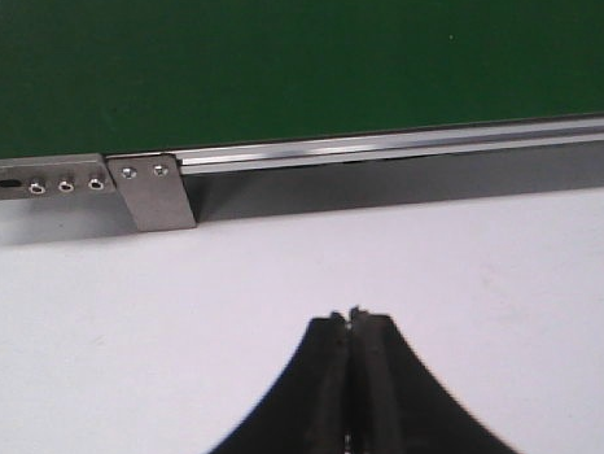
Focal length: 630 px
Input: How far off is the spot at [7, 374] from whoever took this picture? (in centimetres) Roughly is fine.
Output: 34
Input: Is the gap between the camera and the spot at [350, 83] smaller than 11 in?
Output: no
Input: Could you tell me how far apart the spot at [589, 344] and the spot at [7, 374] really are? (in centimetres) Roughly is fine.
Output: 30
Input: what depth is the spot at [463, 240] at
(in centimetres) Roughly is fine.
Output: 37
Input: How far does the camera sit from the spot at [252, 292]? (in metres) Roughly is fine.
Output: 0.36
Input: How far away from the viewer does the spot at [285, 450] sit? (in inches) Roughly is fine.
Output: 3
